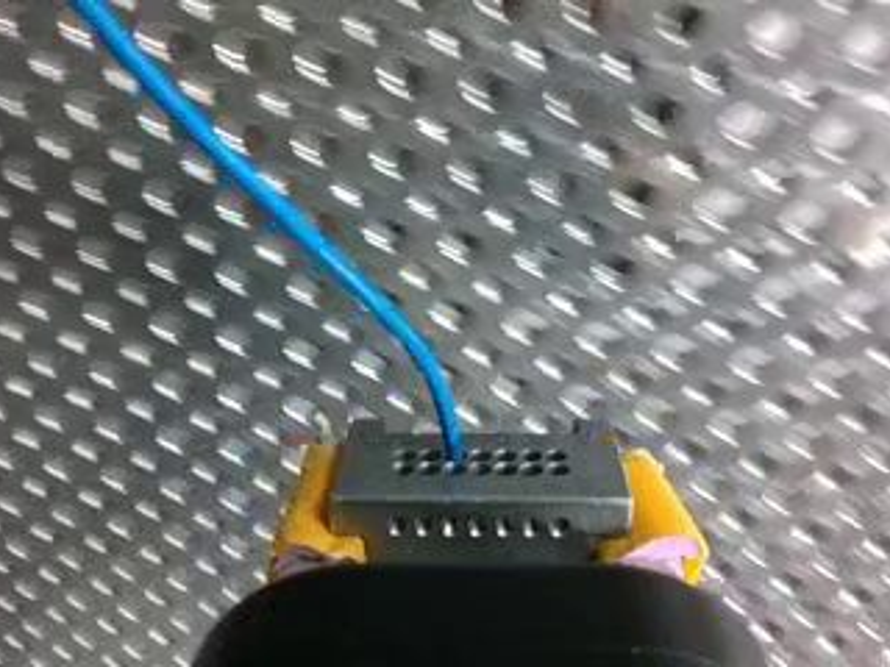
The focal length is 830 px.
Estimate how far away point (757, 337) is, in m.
0.215
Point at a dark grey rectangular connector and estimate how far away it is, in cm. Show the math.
Position in the image: (518, 507)
Opposite edges: (335, 491), (627, 491)
Size in the image = 627 - 335 = 292 px
Actual size ≈ 4.1 cm
Depth = focal length * actual size / size in the image = 830 * 4.1 / 292 = 11.7 cm
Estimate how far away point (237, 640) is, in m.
0.078
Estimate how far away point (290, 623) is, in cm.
7.6
